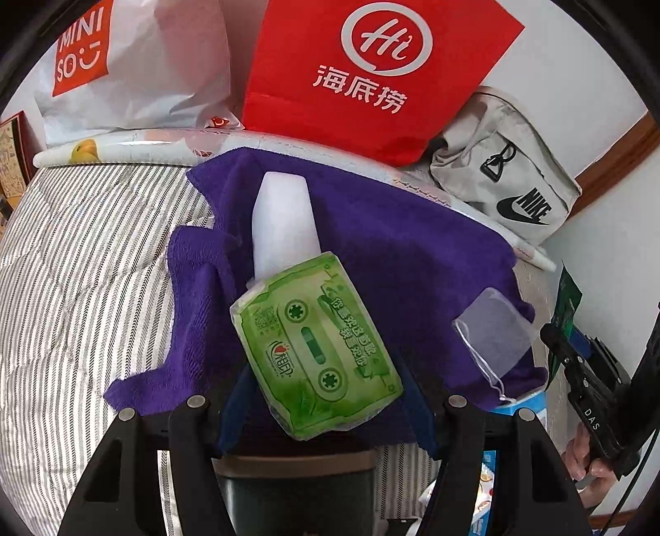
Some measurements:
pixel of the light green tissue pack: (317, 346)
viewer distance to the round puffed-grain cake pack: no round puffed-grain cake pack visible
camera-to-spot at (497, 144) distance: 24 cm
depth to the white sponge block: 14 cm
viewer distance to the purple towel near (392, 247): 24 cm
